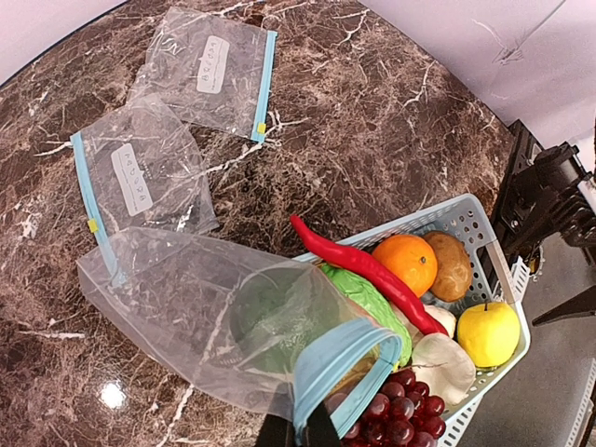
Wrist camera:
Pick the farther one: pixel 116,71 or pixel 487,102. pixel 487,102
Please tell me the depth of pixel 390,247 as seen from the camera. 318 mm
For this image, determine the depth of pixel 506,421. 343 mm
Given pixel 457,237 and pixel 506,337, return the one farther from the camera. pixel 457,237
